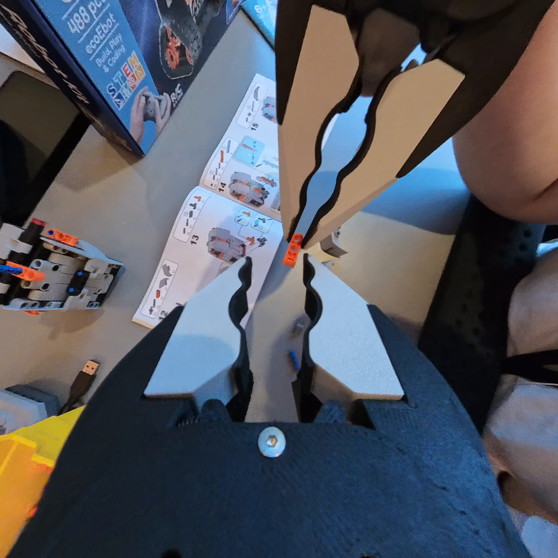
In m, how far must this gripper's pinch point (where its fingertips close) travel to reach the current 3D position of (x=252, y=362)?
0.176

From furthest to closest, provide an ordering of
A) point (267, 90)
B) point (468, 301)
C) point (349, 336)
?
point (267, 90) → point (468, 301) → point (349, 336)

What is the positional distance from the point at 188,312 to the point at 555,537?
0.342m

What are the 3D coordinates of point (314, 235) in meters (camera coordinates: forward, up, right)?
(0.142, 0.026, 0.022)

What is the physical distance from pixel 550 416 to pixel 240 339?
0.321 m

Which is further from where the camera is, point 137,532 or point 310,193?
point 310,193

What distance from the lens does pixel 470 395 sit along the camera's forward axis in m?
0.278

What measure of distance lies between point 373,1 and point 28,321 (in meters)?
0.395

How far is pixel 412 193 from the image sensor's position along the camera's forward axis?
327 mm

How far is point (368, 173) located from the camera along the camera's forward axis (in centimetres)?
11.5

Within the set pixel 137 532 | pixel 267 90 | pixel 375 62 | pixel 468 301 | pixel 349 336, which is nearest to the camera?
pixel 137 532

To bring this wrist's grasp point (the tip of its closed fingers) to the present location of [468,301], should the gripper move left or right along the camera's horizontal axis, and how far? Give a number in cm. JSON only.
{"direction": "right", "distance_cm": 23.8}

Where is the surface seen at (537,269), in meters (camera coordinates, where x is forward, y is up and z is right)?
(0.278, 0.012, 0.307)

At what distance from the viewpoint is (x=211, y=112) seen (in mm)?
314

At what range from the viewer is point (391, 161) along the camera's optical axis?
110mm

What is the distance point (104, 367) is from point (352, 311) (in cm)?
30.1

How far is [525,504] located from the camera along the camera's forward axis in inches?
9.28

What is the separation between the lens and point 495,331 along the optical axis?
0.290 m

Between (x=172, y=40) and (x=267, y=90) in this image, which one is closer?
(x=172, y=40)

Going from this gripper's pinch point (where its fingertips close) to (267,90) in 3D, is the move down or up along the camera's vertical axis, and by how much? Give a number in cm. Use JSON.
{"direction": "up", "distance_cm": 24.6}

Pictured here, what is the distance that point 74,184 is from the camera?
28.7cm

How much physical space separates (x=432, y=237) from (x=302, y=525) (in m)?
0.364

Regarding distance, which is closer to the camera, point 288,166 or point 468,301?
point 288,166

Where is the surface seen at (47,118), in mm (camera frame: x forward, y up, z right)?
(292, 200, -289)

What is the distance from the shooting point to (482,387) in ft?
0.920

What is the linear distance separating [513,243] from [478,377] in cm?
18.0

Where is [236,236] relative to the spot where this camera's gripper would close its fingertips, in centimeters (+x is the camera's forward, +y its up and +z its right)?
(12.7, 3.7, -5.0)
